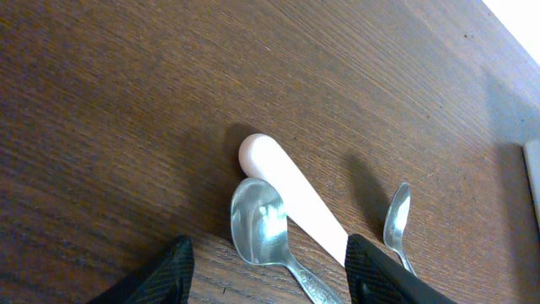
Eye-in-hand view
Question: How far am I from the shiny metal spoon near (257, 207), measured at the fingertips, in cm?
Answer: 1.5 cm.

